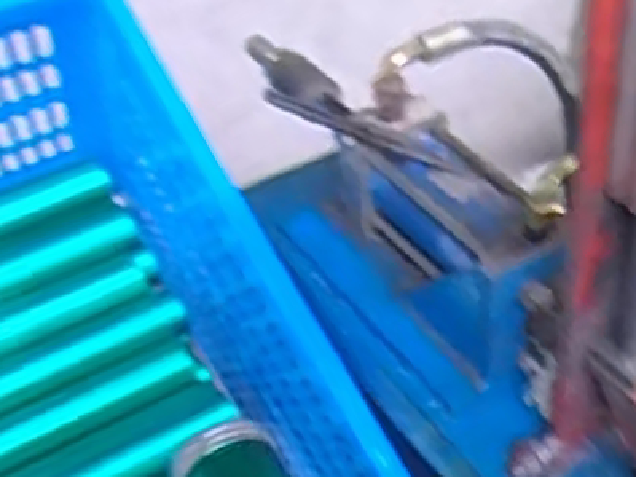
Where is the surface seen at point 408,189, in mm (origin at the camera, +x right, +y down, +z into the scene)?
(68, -34, 706)

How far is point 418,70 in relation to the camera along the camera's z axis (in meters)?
0.721

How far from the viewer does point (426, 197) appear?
694 millimetres

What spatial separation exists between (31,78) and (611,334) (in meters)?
0.632

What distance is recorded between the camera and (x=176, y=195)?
3.273 ft

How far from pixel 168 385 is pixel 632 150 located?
2.094ft

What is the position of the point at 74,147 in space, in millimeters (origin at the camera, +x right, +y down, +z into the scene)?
(-247, -89, 1069)

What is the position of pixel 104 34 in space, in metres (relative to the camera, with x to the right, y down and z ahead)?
(-0.180, -0.172, 0.905)

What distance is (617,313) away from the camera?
1.653 ft

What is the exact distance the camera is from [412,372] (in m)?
0.661

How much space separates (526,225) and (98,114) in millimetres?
562

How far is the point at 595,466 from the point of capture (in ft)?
1.901

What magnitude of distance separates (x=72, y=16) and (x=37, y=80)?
0.103m

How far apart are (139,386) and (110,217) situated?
19.1 cm

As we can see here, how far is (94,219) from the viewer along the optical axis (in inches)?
41.46

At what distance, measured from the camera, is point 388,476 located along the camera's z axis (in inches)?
30.45

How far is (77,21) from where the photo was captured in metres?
0.886

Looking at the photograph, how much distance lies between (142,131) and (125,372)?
23.7 cm
